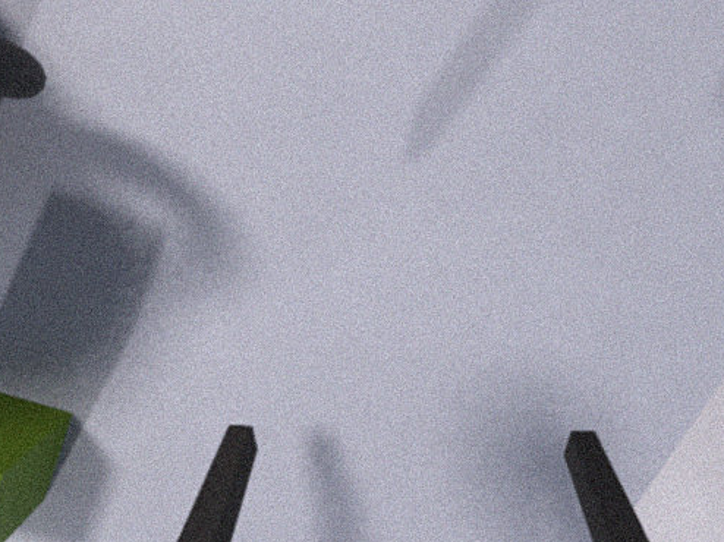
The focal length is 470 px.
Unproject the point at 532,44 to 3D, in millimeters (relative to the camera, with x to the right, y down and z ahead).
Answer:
(53, -70, 140)

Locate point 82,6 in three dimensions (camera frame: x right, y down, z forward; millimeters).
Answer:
(-77, -73, 134)

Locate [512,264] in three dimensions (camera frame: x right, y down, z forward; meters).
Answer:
(0.050, -0.002, 0.153)

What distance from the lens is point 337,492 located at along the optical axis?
0.544 ft

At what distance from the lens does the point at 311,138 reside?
14.3cm

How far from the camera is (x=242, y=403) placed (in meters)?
0.16

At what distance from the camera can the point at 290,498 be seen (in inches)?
6.52

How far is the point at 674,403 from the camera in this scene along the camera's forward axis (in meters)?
0.17

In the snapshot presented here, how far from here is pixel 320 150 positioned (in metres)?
0.14

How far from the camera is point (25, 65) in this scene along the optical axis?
0.09m

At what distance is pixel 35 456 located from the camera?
0.464 ft

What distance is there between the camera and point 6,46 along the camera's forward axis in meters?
0.09
